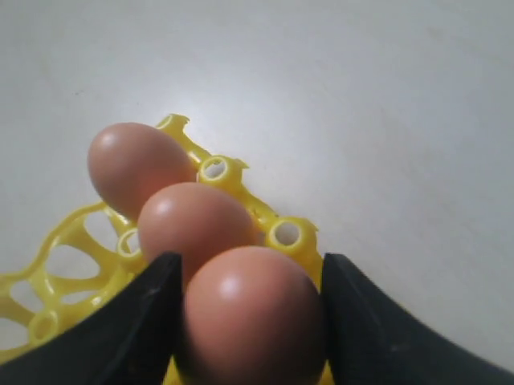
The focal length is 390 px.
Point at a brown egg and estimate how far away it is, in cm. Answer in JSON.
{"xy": [134, 160], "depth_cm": 16.3}
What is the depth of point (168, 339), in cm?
10.3
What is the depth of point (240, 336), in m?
0.093
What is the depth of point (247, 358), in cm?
9.2
